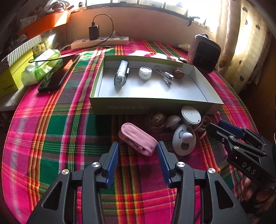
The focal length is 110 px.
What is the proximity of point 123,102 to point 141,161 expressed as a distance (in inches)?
3.06

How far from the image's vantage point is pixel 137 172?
4.52 inches

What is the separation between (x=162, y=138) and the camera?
14.6 cm

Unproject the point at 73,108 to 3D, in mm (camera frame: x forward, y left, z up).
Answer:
(155, 108, 14)

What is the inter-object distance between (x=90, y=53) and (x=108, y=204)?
1.319 feet

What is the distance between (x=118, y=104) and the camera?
13.5cm

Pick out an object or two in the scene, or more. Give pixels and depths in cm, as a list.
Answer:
- jar [145,73]: 20.7 cm
- light [121,76]: 17.5 cm
- small white cap [172,120]: 13.9 cm
- round white disc [191,114]: 13.9 cm
- white egg-shaped toy [184,139]: 12.5 cm
- box [155,107]: 14.9 cm

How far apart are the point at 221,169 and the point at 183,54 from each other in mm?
481

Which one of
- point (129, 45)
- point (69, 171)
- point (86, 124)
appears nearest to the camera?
point (69, 171)

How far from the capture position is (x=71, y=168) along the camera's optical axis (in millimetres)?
103

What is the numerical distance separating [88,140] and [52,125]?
0.239 feet

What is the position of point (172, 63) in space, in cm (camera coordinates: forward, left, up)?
(23.8, -8.8, 13.7)

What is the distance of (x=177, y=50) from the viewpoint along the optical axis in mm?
443

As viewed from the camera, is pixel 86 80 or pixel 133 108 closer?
pixel 133 108

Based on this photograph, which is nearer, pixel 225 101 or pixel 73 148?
pixel 73 148

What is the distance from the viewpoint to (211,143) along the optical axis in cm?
15.0

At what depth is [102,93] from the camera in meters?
0.176

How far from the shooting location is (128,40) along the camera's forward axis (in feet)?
1.149
